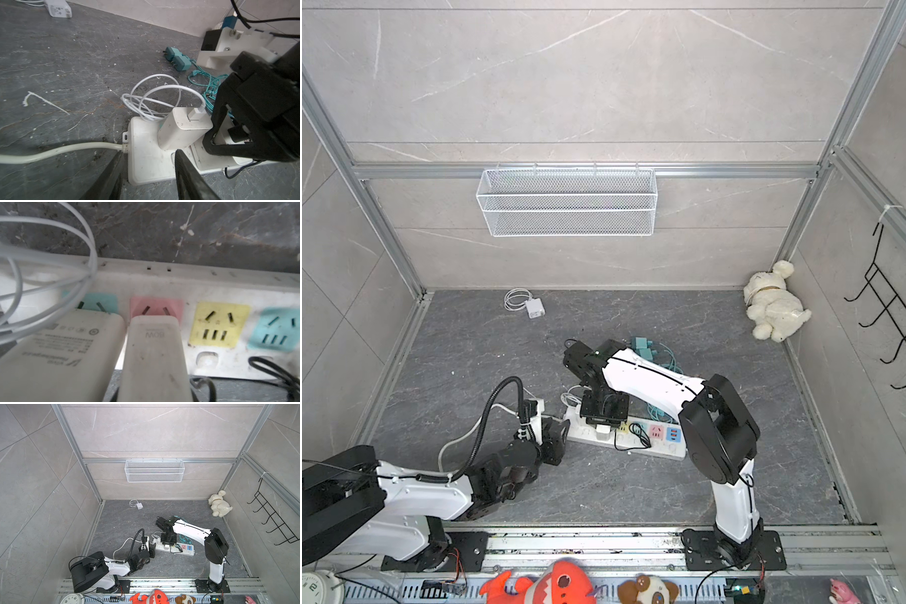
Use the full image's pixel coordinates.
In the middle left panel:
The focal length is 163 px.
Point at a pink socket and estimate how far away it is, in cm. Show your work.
Location: (157, 306)
Edges: (129, 306), (183, 311)
Span in the image = √((183 - 129)² + (311 - 306)²) = 54 px
Actual span ≈ 3.3 cm
Depth = focal length × actual span / span in the image = 163 × 3.3 / 54 = 10.0 cm
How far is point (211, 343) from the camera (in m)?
0.11
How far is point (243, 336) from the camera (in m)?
0.11
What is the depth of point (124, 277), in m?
0.10
